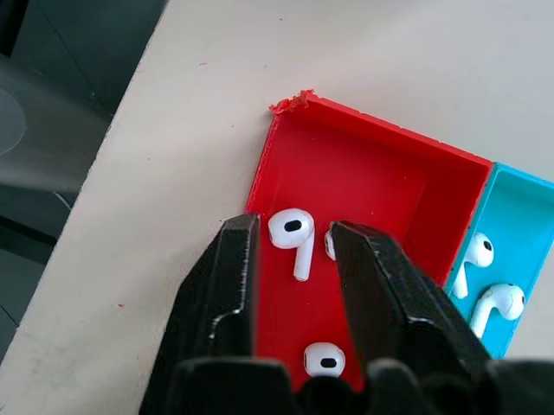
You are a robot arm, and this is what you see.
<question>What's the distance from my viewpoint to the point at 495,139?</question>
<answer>It's roughly 145 mm from the lens.</answer>
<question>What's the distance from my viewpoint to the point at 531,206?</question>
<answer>It's roughly 146 mm from the lens.</answer>
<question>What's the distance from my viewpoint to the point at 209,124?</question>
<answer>It's roughly 131 mm from the lens.</answer>
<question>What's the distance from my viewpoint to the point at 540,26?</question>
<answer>It's roughly 139 mm from the lens.</answer>
